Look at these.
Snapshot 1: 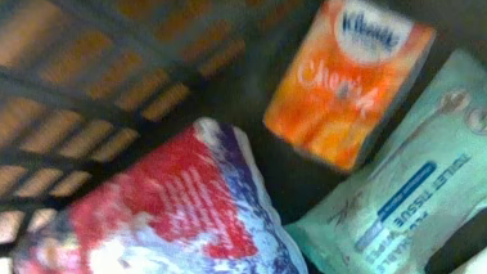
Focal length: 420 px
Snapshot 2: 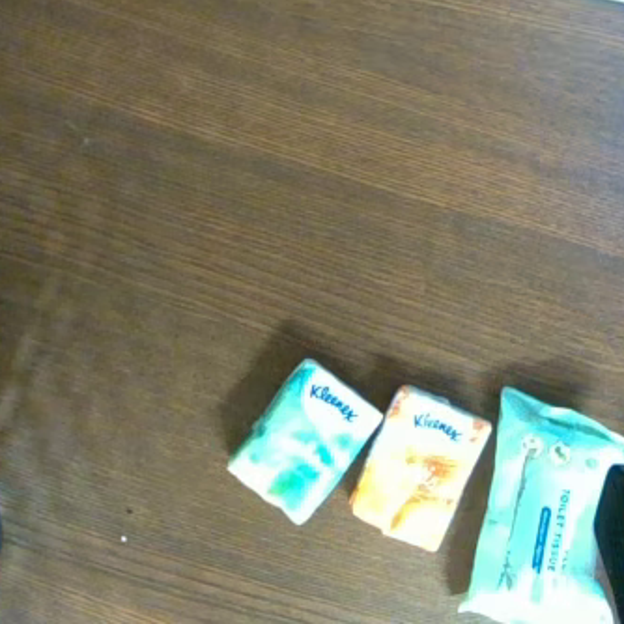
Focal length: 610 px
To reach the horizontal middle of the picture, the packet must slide left.
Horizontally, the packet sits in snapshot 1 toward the right.
